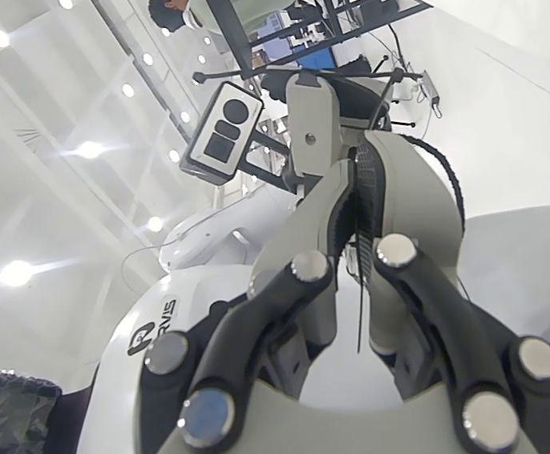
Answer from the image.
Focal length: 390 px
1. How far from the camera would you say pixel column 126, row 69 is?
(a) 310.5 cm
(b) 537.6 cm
(b)
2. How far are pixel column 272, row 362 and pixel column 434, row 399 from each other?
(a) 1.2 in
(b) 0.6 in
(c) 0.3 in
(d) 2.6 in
(a)
